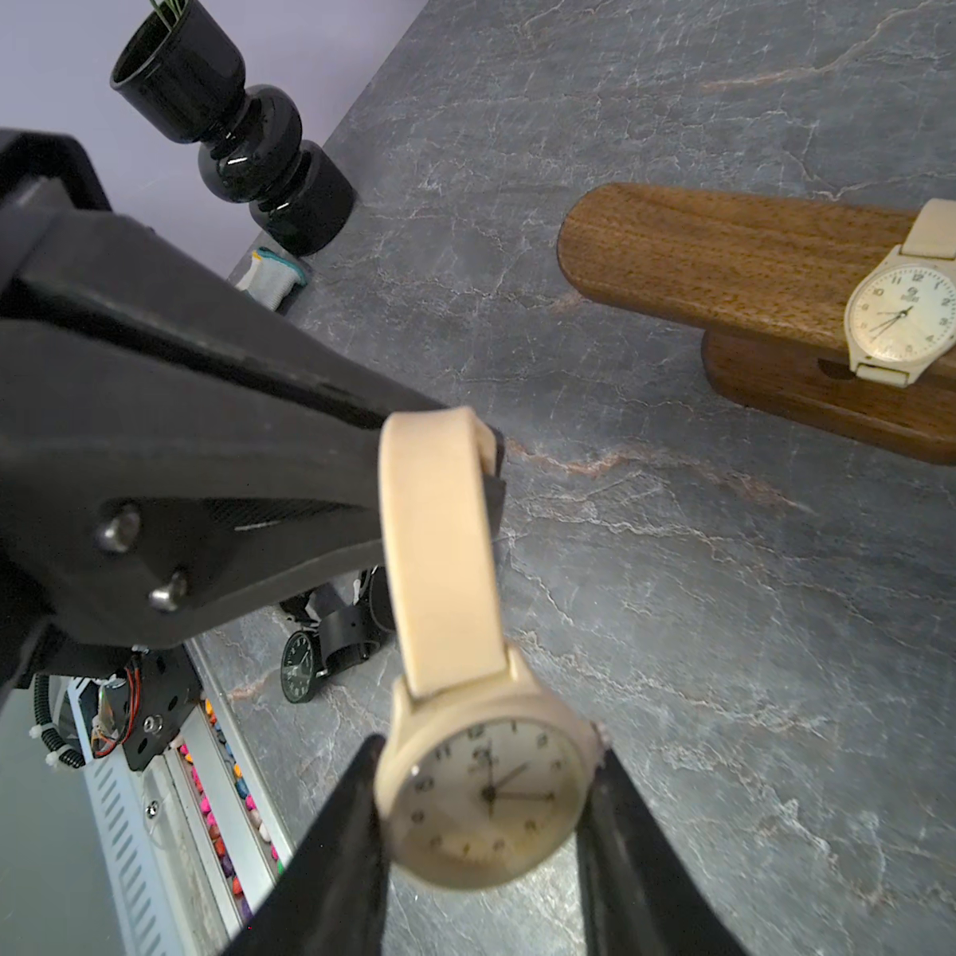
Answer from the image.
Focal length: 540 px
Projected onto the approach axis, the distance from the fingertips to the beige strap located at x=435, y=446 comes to 0.8 centimetres.
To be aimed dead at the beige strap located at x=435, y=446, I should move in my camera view up.
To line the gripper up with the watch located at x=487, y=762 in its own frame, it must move 2.1 centimetres up.
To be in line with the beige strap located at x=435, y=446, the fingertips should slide 0.7 centimetres to the left.
